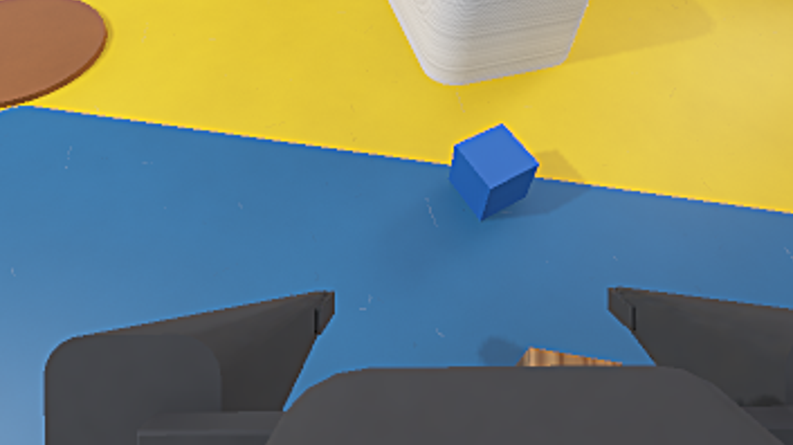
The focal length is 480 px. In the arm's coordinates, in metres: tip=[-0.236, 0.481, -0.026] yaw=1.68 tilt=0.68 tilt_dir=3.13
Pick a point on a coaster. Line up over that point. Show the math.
Coaster: pixel (5, 52)
Spot straight below the gripper: (451, 352)
Gap right in the image ≈ -0.259 m
Gap up in the image ≈ 0.165 m
Image right, in the arm's axes = (cos(yaw), sin(yaw)) = (cos(1.68), sin(1.68)) = (-0.109, 0.994)
Image up, in the arm's axes = (-sin(yaw), cos(yaw)) = (-0.994, -0.109)
Move = gap right × image right + gap up × image up = -0.259 × (-0.109, 0.994) + 0.165 × (-0.994, -0.109) = (-0.136, -0.275) m
Target = tip + move = (-0.236, 0.481) + (-0.136, -0.275) = (-0.372, 0.206) m
Length of the move = √((-0.136)² + (-0.275)²) = 0.307 m
Lined up already (within 0.02 m)? 0.307 ≥ 0.02, so no
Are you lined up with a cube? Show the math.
Cube: pixel (493, 171)
Spot straight below the gripper: (451, 352)
Gap right in the image ≈ 0.019 m
Gap up in the image ≈ 0.073 m
Image right, in the arm's axes = (cos(yaw), sin(yaw)) = (cos(1.68), sin(1.68)) = (-0.109, 0.994)
Image up, in the arm's axes = (-sin(yaw), cos(yaw)) = (-0.994, -0.109)
Move = gap right × image right + gap up × image up = 0.019 × (-0.109, 0.994) + 0.073 × (-0.994, -0.109) = (-0.075, 0.011) m
Target = tip + move = (-0.236, 0.481) + (-0.075, 0.011) = (-0.311, 0.492) m
Length of the move = √((-0.075)² + 0.011²) = 0.076 m
Lined up (within 0.02 m)? 0.076 ≥ 0.02, so no
